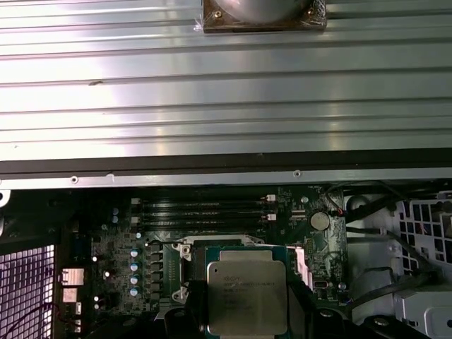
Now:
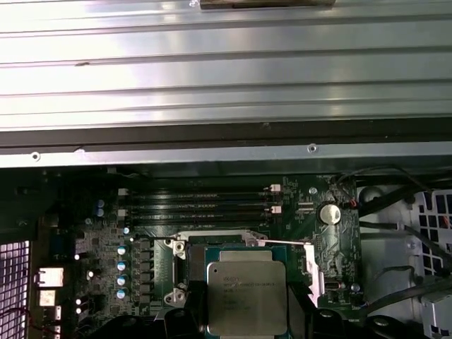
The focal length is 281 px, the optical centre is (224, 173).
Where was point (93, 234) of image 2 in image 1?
[108, 238]
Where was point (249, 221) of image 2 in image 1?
[248, 227]
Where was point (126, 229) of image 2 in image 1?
[138, 234]
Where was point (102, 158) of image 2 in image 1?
[128, 181]
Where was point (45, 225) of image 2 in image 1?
[67, 231]
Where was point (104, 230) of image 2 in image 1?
[118, 235]
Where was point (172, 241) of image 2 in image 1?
[179, 244]
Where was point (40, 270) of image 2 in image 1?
[63, 271]
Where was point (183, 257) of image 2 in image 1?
[189, 259]
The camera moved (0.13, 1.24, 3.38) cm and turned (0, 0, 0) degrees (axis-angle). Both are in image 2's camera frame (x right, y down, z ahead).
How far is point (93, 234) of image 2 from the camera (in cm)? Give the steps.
Match in image 1: (108, 238)
Lens distortion: small
With the camera's turn undone = (108, 238) rotated by (0, 0, 0) degrees = (108, 238)
Disparity in x = 108 - 93 = 15 px
Pixels from centre = 108 - 224 = -116 px
Depth = (focal length * move right - pixels from centre * move ahead) / disparity = (281 * 0.13 - (-116) * 3.38) / 15 = (36.53 - (-392.08)) / 15 = 428.61 / 15 = 28.6 cm
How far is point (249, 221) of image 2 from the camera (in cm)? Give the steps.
Match in image 1: (248, 227)
Lens distortion: small
With the camera's turn undone = (248, 227) rotated by (0, 0, 0) degrees = (248, 227)
Disparity in y = 227 - 221 = 6 px, too small to triangulate
Depth by eye: about 27.7 cm
